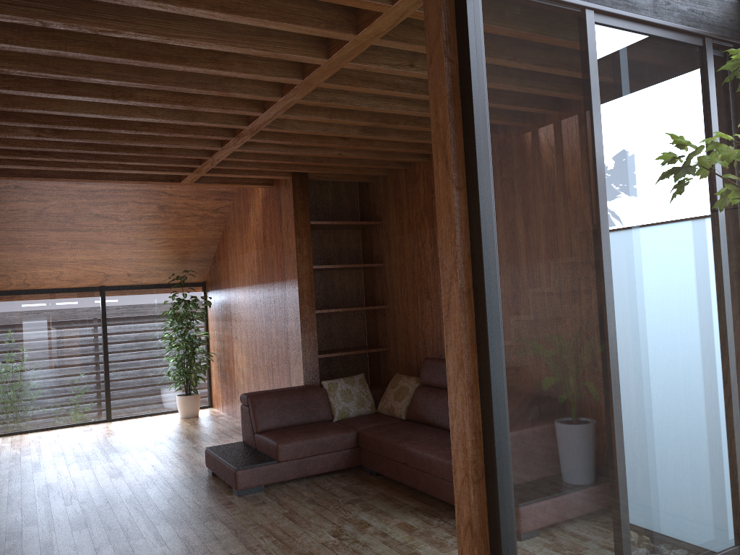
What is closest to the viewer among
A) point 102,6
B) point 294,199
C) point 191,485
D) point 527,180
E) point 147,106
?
point 527,180

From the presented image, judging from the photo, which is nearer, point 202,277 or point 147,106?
point 147,106

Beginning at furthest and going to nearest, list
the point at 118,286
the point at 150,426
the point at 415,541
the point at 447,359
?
the point at 118,286, the point at 150,426, the point at 415,541, the point at 447,359

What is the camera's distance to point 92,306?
7.33 metres

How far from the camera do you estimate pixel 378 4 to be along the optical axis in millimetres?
2299

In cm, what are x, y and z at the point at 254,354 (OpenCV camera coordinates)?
(-127, 73, 642)

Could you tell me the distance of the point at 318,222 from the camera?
5.46 m

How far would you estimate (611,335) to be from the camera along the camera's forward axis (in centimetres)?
163

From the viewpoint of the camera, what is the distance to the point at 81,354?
23.8 ft

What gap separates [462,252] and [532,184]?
33cm

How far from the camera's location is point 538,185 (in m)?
1.83

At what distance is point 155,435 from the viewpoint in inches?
251

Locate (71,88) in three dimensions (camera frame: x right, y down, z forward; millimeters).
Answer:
(-1478, -920, 3061)

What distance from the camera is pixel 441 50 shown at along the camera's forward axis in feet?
6.79

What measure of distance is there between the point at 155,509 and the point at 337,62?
2.93 metres

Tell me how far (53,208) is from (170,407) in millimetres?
2780

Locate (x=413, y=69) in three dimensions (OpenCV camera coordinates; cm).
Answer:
(16, -100, 303)

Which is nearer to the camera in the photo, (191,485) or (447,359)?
(447,359)

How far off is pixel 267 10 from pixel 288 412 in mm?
3167

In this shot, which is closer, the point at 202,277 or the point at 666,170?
the point at 666,170

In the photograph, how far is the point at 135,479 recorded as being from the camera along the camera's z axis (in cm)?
476

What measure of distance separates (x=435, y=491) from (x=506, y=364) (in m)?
2.04

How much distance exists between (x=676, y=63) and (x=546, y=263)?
61 cm
